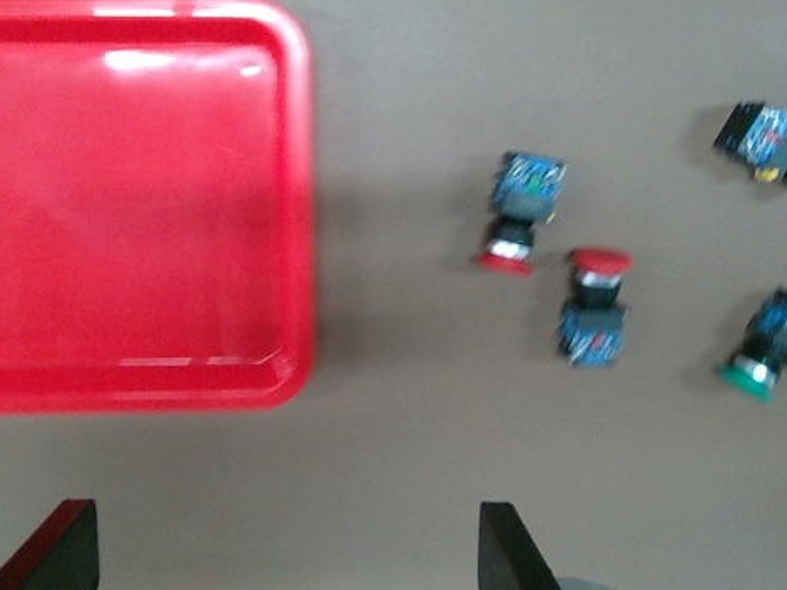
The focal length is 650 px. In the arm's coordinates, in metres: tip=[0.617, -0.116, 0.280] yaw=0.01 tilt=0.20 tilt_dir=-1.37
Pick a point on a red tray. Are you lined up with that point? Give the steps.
Red tray: pixel (52, 189)
Spot straight below the gripper: (298, 253)
Error right in the image ≈ -0.161 m
Error up in the image ≈ 0.043 m
Image right, in the arm's axes = (cos(yaw), sin(yaw)) = (cos(0.01), sin(0.01)) = (1.000, 0.010)
Image up, in the arm's axes = (-sin(yaw), cos(yaw)) = (-0.010, 1.000)
Move = error right · image right + error up · image up = -0.161 · (1.000, 0.010) + 0.043 · (-0.010, 1.000) = (-0.161, 0.041) m
New position = tip + move = (0.617, -0.116) + (-0.161, 0.041) = (0.456, -0.075) m
Distance to move = √((-0.161)² + 0.041²) = 0.166 m
Lined up (within 0.02 m)? 0.166 ≥ 0.02, so no
